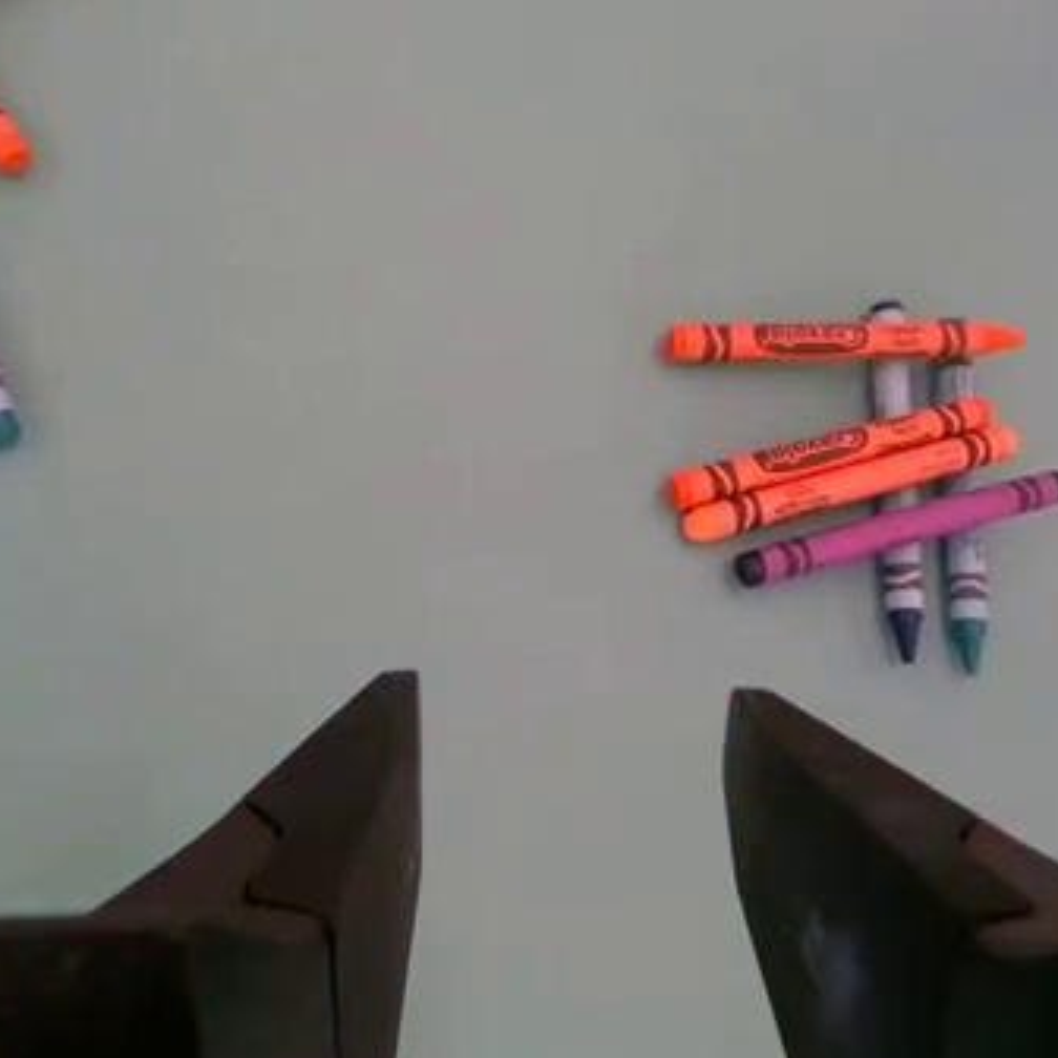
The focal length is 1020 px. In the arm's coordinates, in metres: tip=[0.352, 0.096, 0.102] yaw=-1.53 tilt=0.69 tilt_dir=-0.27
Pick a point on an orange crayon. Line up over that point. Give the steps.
Orange crayon: pixel (757, 470)
Going straight down, the gripper lands at: (411, 796)
Offset right in the image ≈ 0.076 m
Offset up in the image ≈ 0.074 m
Image right, in the arm's axes = (cos(yaw), sin(yaw)) = (cos(-1.53), sin(-1.53)) = (0.041, -0.999)
Image up, in the arm's axes = (-sin(yaw), cos(yaw)) = (0.999, 0.041)
Move = offset right × image right + offset up × image up = 0.076 × (0.041, -0.999) + 0.074 × (0.999, 0.041) = (0.077, -0.073) m
Goal = tip + move = (0.352, 0.096) + (0.077, -0.073) = (0.429, 0.023) m
Distance to move = √(0.077² + (-0.073)²) = 0.106 m
Lined up already (within 0.02 m)? 0.106 ≥ 0.02, so no
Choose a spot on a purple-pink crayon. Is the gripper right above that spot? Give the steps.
Purple-pink crayon: pixel (971, 508)
Going straight down, the gripper lands at: (411, 796)
Offset right in the image ≈ 0.128 m
Offset up in the image ≈ 0.067 m
Image right, in the arm's axes = (cos(yaw), sin(yaw)) = (cos(-1.53), sin(-1.53)) = (0.041, -0.999)
Image up, in the arm's axes = (-sin(yaw), cos(yaw)) = (0.999, 0.041)
Move = offset right × image right + offset up × image up = 0.128 × (0.041, -0.999) + 0.067 × (0.999, 0.041) = (0.072, -0.125) m
Goal = tip + move = (0.352, 0.096) + (0.072, -0.125) = (0.424, -0.029) m
Distance to move = √(0.072² + (-0.125)²) = 0.144 m
Lined up (within 0.02 m)? 0.144 ≥ 0.02, so no
